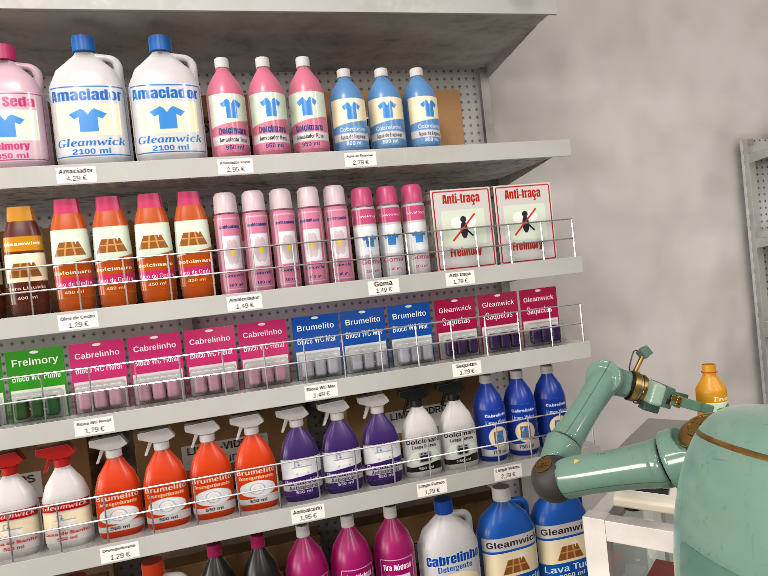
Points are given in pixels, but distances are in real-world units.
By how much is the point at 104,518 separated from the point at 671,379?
6.100ft

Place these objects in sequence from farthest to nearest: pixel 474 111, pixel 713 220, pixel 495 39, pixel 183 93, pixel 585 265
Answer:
pixel 713 220 > pixel 585 265 > pixel 474 111 > pixel 495 39 > pixel 183 93

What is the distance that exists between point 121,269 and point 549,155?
105.0 centimetres

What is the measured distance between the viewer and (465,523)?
151.4 centimetres

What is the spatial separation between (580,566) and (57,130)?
5.339ft

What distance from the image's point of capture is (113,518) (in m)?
1.264

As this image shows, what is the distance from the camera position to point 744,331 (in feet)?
7.371

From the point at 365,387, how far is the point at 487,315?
0.352 metres

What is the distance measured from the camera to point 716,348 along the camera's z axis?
7.263ft

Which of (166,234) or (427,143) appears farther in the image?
(427,143)

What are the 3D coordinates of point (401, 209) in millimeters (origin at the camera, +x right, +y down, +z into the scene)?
(43, -193, 1477)

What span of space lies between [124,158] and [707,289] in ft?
6.521

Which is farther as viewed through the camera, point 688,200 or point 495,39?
point 688,200

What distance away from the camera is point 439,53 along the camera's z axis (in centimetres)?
176.3

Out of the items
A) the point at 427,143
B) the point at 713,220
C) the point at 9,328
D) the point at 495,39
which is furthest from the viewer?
the point at 713,220

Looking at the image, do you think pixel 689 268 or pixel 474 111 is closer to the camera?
pixel 474 111

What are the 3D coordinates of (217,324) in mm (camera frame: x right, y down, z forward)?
(-478, 105, 1728)

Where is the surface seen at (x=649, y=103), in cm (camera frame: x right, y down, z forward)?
(94.6, -65.8, 214.4)

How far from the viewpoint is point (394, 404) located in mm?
1617

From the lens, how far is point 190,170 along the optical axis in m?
1.297

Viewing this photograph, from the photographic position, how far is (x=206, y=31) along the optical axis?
144.7 centimetres

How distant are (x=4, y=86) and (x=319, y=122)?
0.649 m

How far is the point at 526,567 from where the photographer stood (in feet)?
5.016
